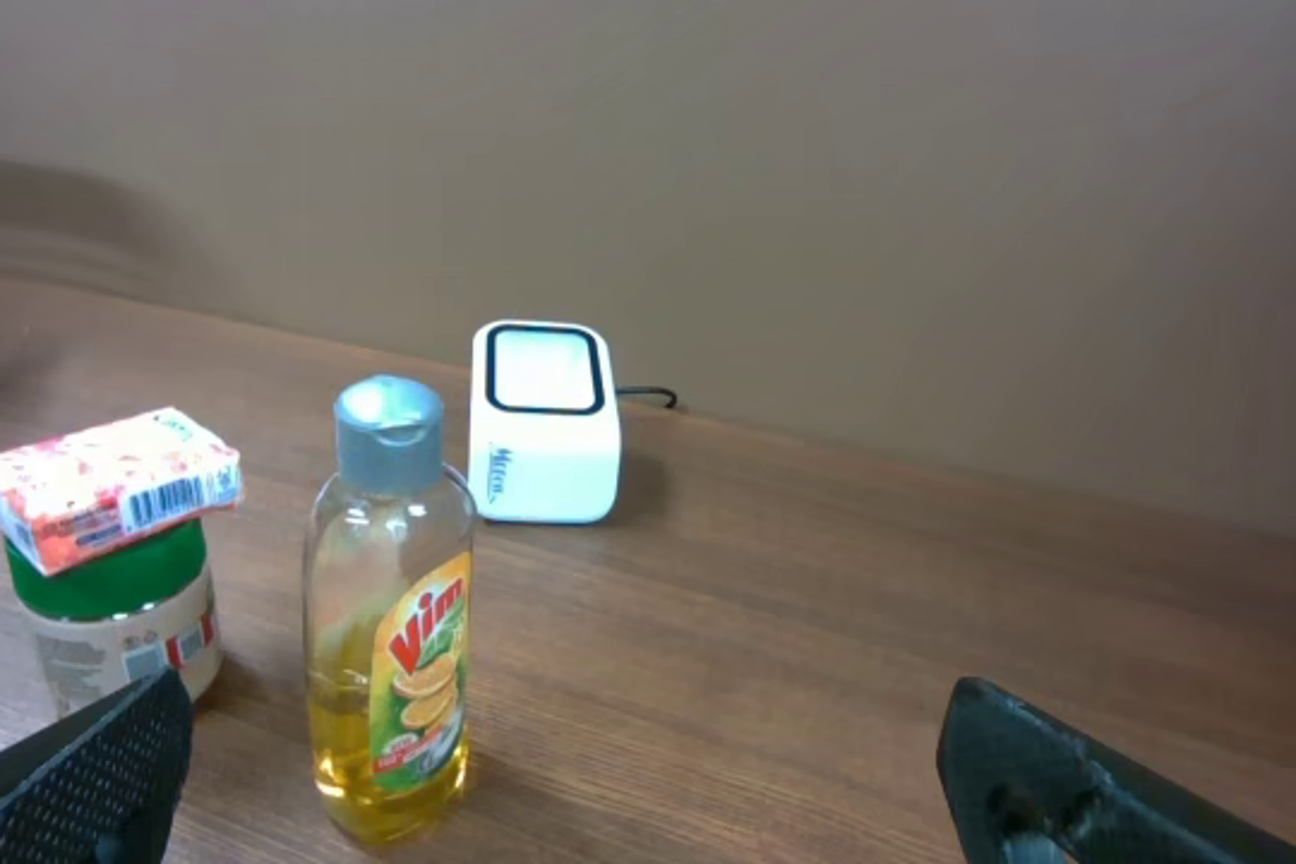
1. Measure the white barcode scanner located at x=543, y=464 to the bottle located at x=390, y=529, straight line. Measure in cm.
About 23cm.
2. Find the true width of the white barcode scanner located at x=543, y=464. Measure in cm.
9cm wide.
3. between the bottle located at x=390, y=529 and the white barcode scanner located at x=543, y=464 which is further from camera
the white barcode scanner
